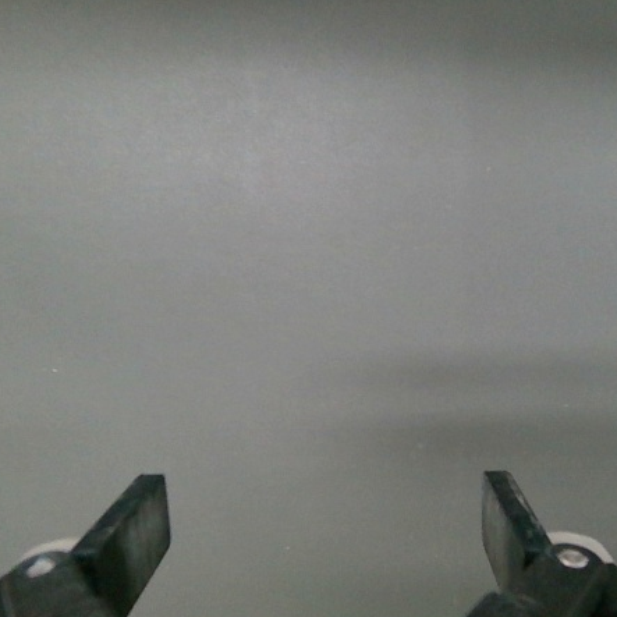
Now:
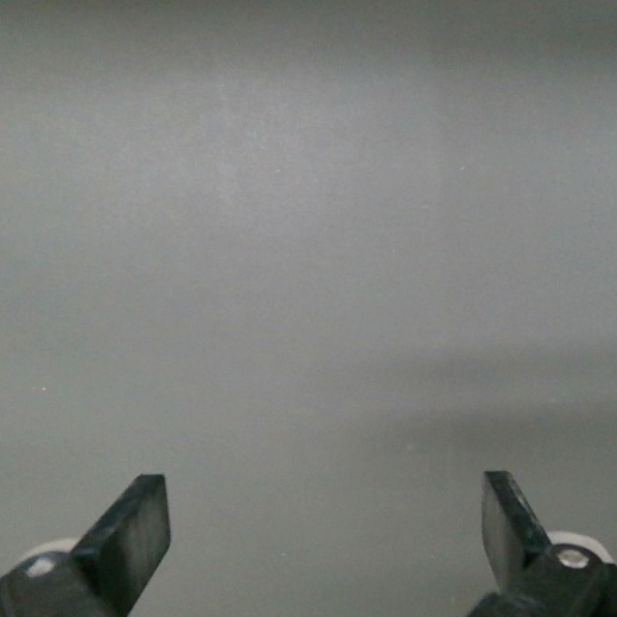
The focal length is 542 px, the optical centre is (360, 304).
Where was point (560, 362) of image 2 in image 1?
[574, 367]
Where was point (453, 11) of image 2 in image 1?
[487, 11]
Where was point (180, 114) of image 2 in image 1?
[207, 100]
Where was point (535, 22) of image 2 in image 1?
[568, 27]
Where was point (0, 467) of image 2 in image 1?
[6, 448]
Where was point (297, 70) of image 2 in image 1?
[327, 61]
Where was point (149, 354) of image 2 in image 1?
[163, 340]
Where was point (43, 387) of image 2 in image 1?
[54, 369]
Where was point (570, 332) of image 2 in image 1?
[585, 337]
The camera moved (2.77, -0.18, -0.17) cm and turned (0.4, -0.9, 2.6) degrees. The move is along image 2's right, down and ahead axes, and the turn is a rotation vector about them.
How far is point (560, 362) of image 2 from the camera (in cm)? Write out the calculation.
Match in image 1: (574, 367)
Lens distortion: small
Without the rotation = (574, 367) rotated by (-0.4, 0.9, -2.6) degrees = (587, 361)
Shift in x = 587 − 560 = 27 px
Pixels from centre = 587 − 360 = 227 px
Depth = (focal length × move right − pixels from centre × move ahead) / shift = (542 × 2.77 − 227 × (-0.17)) / 27 = (1501.34 − (-38.59)) / 27 = 1539.93 / 27 = 57.0 cm
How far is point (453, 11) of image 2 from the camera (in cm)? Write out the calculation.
Match in image 1: (487, 11)
Lens distortion: small
Without the rotation = (487, 11) rotated by (-0.4, 0.9, -2.6) degrees = (482, 9)
Shift in x = 482 − 453 = 29 px
Pixels from centre = 482 − 360 = 122 px
Depth = (focal length × move right − pixels from centre × move ahead) / shift = (542 × 2.77 − 122 × (-0.17)) / 29 = (1501.34 − (-20.74)) / 29 = 1522.08 / 29 = 52.5 cm
